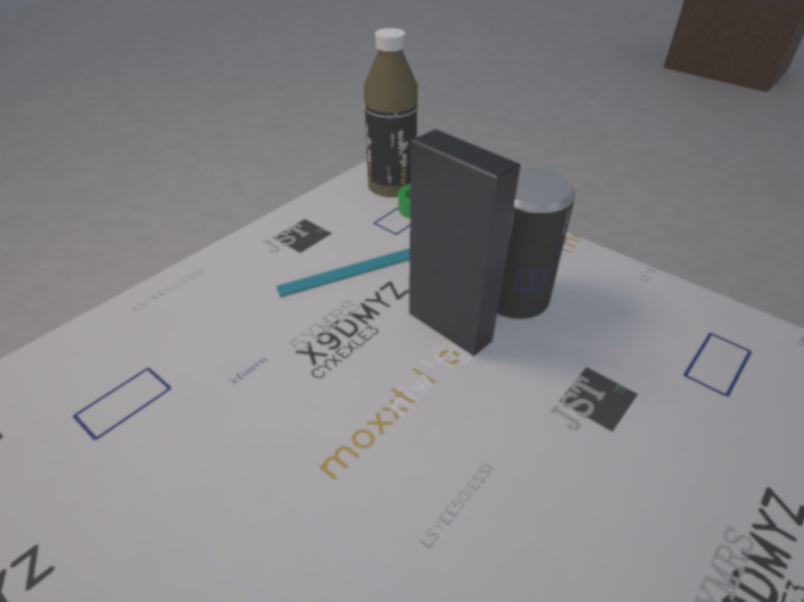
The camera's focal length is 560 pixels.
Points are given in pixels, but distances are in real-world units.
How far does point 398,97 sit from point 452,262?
roughly 242 mm
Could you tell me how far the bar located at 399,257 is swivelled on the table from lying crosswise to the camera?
roughly 25°
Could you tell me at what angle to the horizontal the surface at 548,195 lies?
roughly 0°
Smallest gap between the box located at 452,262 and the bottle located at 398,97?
roughly 186 mm
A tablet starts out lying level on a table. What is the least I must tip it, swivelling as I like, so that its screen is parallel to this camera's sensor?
roughly 48°
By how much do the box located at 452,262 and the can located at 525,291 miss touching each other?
roughly 26 mm
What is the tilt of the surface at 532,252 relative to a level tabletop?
roughly 90°
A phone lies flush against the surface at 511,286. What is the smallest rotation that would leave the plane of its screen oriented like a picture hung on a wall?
roughly 0°
